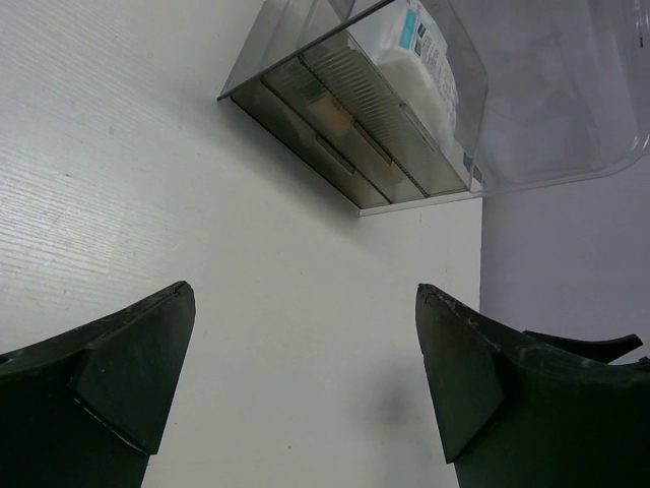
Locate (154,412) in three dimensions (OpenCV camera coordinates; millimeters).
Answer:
(-47, 48, 115)

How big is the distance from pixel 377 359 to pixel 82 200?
1.361 ft

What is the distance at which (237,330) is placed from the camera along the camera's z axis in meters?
0.391

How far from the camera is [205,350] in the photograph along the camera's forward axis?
1.191ft

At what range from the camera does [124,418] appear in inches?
3.83

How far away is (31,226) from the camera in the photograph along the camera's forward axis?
27.4cm

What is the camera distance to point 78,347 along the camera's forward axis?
3.33 inches

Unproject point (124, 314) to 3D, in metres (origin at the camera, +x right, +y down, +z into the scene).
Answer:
(-0.052, 0.018, 0.108)

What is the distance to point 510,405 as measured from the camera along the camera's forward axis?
75mm

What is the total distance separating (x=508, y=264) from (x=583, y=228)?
0.534ft

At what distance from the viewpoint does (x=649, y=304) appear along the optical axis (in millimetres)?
707

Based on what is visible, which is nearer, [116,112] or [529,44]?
[116,112]

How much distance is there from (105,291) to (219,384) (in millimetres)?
136

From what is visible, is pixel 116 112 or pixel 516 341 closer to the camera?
pixel 516 341

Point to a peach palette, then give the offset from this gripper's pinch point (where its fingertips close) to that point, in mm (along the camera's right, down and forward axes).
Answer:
(327, 105), offset (15, -149, 220)

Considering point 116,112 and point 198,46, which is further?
point 198,46

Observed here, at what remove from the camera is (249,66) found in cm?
38.0

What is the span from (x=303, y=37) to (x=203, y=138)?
131 mm
